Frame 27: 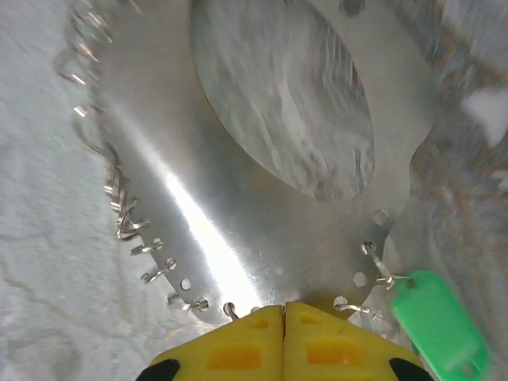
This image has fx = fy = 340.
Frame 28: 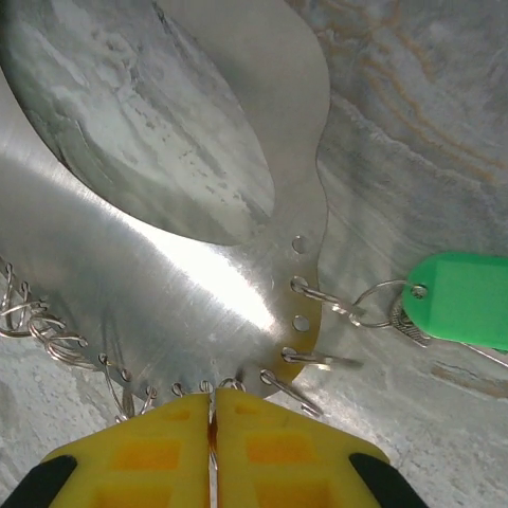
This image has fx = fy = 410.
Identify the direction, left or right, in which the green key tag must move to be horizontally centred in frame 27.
left
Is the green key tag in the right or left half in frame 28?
right
